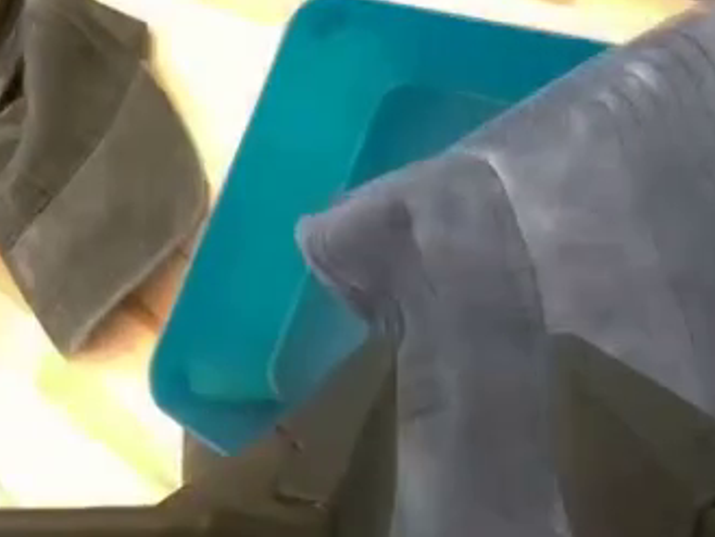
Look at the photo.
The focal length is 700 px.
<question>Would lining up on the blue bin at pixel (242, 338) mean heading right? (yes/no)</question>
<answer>No</answer>
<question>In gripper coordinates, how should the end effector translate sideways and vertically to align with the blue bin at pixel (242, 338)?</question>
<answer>Left 3.4 inches, down 3.8 inches</answer>
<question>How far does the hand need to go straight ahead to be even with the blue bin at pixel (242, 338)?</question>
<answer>Approximately 7.4 inches</answer>
